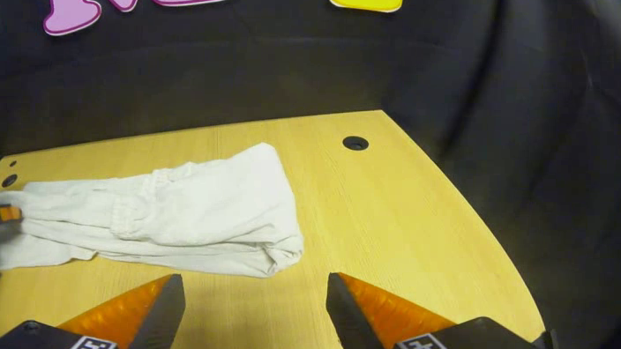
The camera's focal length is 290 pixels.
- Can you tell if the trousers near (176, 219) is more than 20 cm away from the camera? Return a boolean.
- true
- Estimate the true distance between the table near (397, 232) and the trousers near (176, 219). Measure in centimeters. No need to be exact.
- That's roughly 33 cm.
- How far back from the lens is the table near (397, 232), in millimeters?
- About 417 mm.
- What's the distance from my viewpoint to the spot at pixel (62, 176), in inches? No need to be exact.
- Maybe 17 in.
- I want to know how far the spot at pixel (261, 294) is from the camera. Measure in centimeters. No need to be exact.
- Estimated at 32 cm.
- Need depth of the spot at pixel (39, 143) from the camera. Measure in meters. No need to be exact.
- It's about 0.47 m away.
